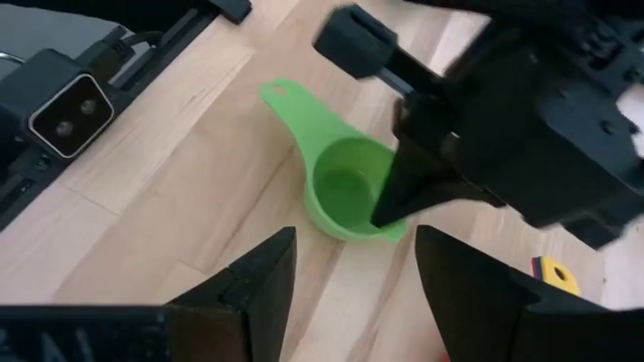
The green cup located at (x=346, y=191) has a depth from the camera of 24.4cm.
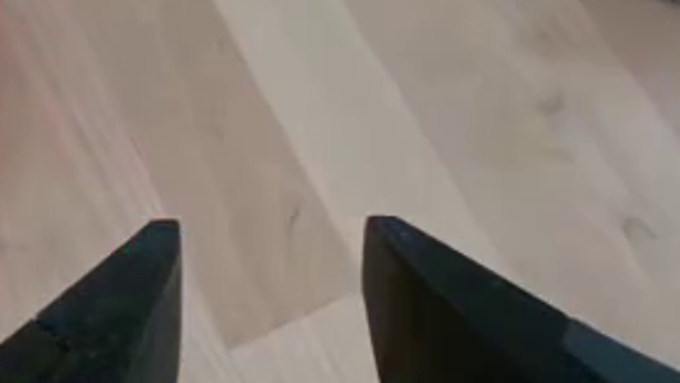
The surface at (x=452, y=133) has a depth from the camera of 28.0cm.
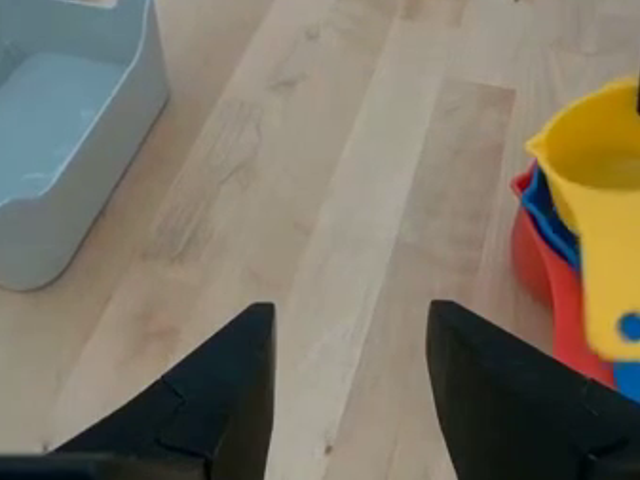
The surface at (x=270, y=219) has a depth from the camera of 36.3cm.
